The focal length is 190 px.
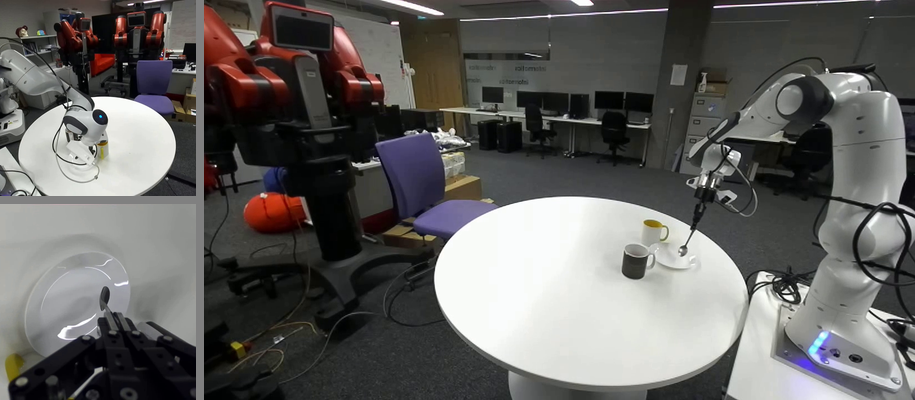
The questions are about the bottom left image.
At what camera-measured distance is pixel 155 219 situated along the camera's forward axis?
12.80 inches

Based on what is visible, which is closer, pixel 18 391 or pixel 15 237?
pixel 18 391

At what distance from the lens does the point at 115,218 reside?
0.28m

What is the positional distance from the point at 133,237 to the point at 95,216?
82 mm

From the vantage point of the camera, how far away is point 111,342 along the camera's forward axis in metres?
0.11

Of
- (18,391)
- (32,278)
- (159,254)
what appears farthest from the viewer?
(159,254)

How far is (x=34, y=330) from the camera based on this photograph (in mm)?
263

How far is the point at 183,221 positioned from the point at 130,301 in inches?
6.88

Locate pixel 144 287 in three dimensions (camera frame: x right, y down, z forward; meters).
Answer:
(0.091, -0.029, 0.384)

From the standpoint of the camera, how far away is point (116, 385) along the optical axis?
0.249 ft

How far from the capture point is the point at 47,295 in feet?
0.85

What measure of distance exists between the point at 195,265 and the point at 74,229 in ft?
1.07

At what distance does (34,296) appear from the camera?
24.2cm

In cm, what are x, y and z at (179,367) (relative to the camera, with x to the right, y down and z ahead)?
(3.8, 3.1, 9.2)

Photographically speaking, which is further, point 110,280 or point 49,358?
point 110,280

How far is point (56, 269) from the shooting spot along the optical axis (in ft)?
0.81

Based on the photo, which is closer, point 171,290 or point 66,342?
point 66,342

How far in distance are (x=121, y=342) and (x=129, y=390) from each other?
0.04m

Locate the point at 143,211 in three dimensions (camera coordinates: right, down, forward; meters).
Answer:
(0.070, -0.142, 0.303)

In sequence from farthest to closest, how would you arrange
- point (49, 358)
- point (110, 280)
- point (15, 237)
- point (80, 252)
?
point (110, 280) > point (80, 252) > point (15, 237) > point (49, 358)

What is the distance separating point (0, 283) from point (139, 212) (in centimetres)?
23.3

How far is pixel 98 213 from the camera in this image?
25.9cm

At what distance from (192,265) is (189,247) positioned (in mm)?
51
